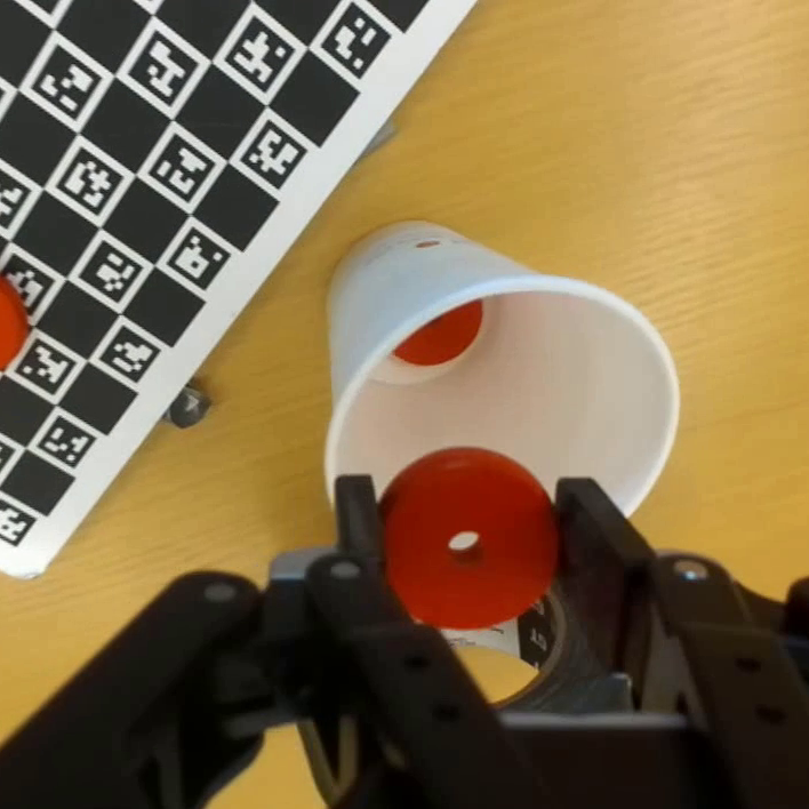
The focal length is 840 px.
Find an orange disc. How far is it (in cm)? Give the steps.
Location: (471, 559)
Edges: (464, 448), (476, 629)
Size in the image = √((476 - 464)² + (629 - 448)²) = 181 px
Physical size ≈ 3.7 cm
Depth = focal length · physical size / size in the image = 840 · 3.7 / 181 = 17.2 cm
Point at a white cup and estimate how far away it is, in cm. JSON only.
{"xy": [553, 389], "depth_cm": 25.9}
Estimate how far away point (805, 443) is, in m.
0.358
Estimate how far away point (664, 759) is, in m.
0.090
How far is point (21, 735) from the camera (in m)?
0.091
